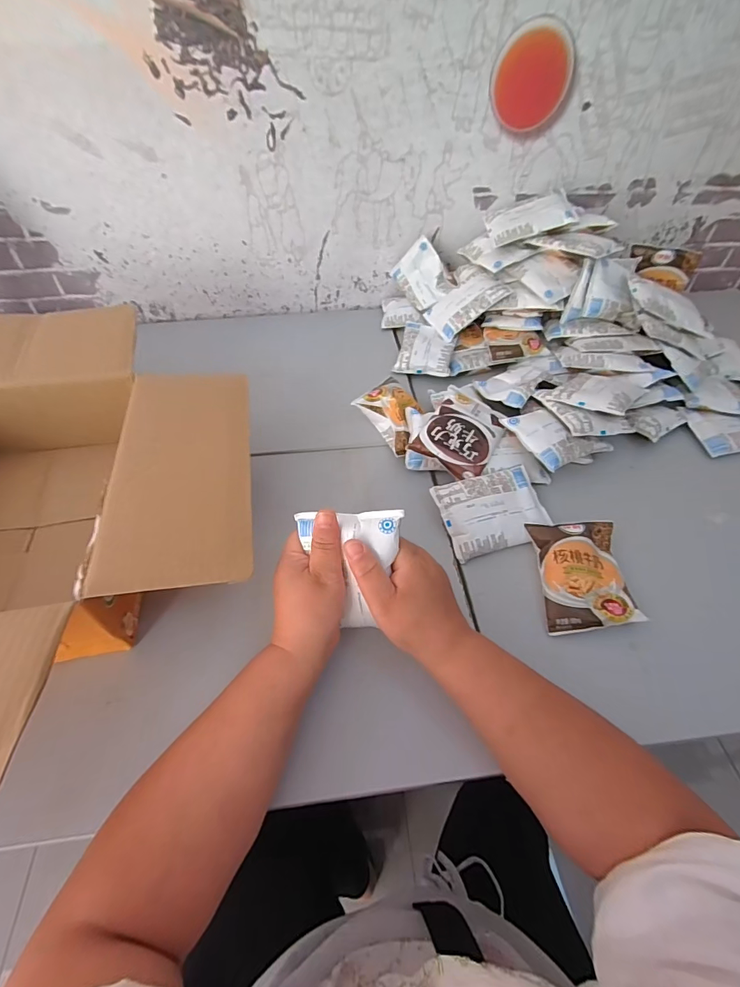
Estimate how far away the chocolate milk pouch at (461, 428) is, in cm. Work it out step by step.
Endpoints: (455, 387), (417, 469)
True span ≈ 11.9 cm
Apparent span = √((455 − 417)² + (469 − 387)²) = 90 px
Focal length ≈ 420 px
Distance from the camera = focal length × true span ÷ apparent span = 420 × 11.9 ÷ 90 = 55.5 cm
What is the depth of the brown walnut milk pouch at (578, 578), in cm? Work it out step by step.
Endpoints: (575, 523), (598, 629)
True span ≈ 11.8 cm
Apparent span = √((598 − 575)² + (629 − 523)²) = 108 px
Distance from the camera = focal length × true span ÷ apparent span = 420 × 11.8 ÷ 108 = 45.9 cm
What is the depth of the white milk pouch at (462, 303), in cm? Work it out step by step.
Endpoints: (437, 333), (501, 281)
True span ≈ 14.0 cm
Apparent span = √((501 − 437)² + (333 − 281)²) = 82 px
Distance from the camera = focal length × true span ÷ apparent span = 420 × 14.0 ÷ 82 = 71.7 cm
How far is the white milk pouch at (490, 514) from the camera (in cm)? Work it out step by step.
Endpoints: (444, 526), (537, 496)
True span ≈ 11.9 cm
Apparent span = √((537 − 444)² + (526 − 496)²) = 98 px
Distance from the camera = focal length × true span ÷ apparent span = 420 × 11.9 ÷ 98 = 51.0 cm
